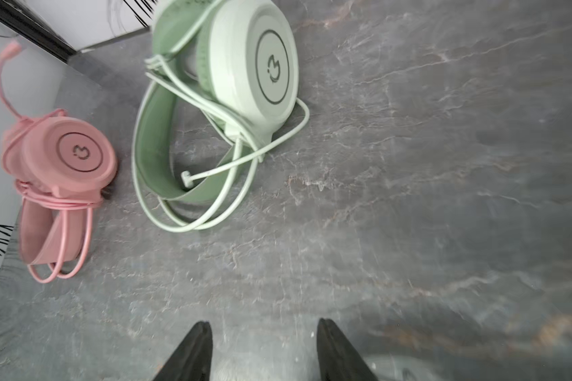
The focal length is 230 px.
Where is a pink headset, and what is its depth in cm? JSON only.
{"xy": [59, 159], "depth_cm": 28.1}
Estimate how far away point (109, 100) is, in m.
0.40
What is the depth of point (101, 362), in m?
0.28
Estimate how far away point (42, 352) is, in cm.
34.2
